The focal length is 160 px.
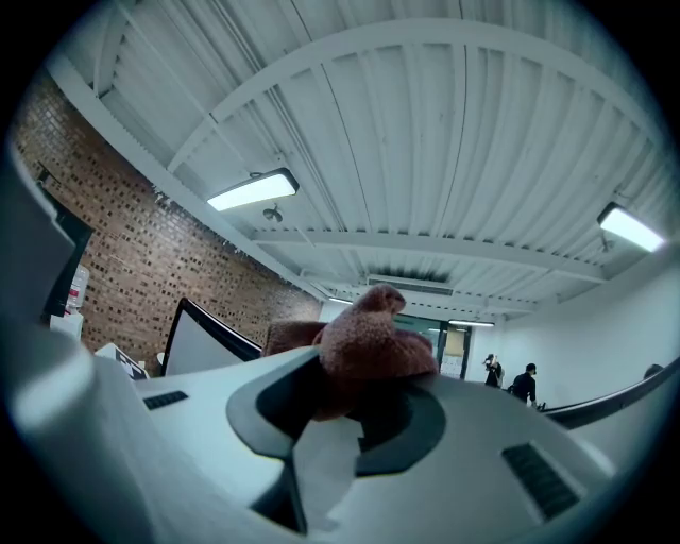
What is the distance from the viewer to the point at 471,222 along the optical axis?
120.4 centimetres

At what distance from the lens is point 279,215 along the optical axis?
138.0 centimetres

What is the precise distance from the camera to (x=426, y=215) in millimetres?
1346

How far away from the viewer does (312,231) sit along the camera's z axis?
216.9 centimetres

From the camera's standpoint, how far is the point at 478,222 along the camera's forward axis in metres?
1.167

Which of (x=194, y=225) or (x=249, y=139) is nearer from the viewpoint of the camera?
(x=249, y=139)

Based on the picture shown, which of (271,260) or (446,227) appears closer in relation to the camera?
(446,227)

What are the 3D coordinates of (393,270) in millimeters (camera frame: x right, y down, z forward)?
(975, -4, 2670)

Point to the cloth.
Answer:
(367, 339)

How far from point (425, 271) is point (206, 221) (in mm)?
3353

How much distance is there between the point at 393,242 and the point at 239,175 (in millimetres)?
1861

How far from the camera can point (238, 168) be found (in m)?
1.330

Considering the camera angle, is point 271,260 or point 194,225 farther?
point 271,260

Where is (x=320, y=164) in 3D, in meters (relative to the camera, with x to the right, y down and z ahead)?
(-0.139, -0.875, 1.163)

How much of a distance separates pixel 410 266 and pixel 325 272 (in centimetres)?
177.6

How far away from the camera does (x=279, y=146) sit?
1.056 meters

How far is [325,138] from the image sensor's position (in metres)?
0.939

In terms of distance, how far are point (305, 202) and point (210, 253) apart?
1582 mm
